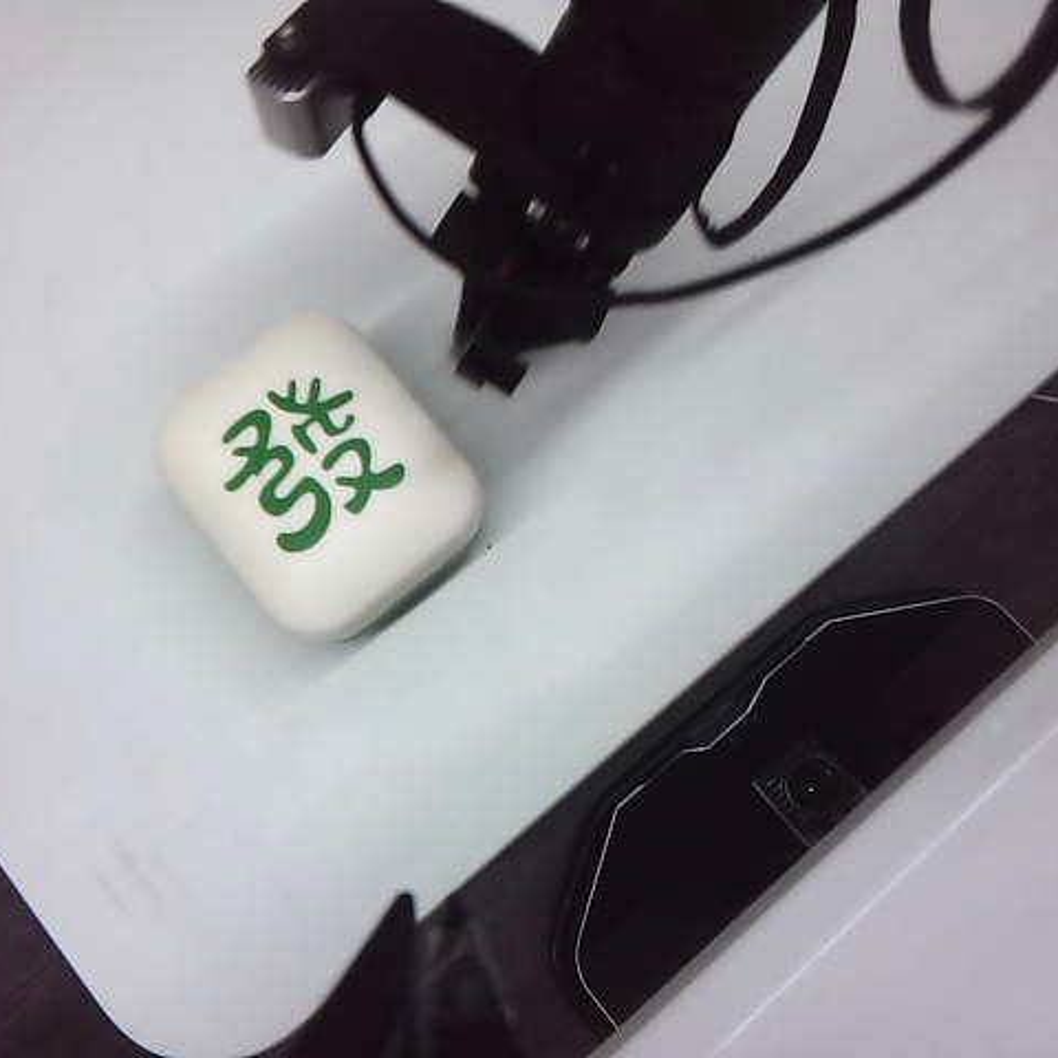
From this photo, how wide is the tile? -> 0.088 m
Which one is closer up, the tile or the black inset? -> The tile
Please determine how far apart the black inset seen at (790, 818) and the worktop seen at (65, 221) are. -> 0.758 m
Guess how far the worktop is from the lens. -> 0.437 m
